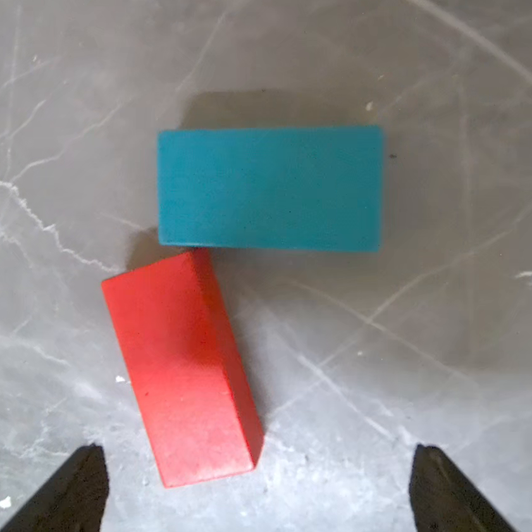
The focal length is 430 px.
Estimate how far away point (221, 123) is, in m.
0.13
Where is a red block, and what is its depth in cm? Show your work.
Pixel: (185, 369)
Edge pixels: (153, 263), (219, 479)
Apparent size = √((219 - 153)² + (479 - 263)²) = 226 px
True size ≈ 5.9 cm
Depth = focal length · true size / apparent size = 430 · 5.9 / 226 = 11.2 cm
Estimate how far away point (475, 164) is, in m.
0.12
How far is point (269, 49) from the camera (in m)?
0.12
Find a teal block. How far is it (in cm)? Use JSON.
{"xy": [269, 185], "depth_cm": 11.1}
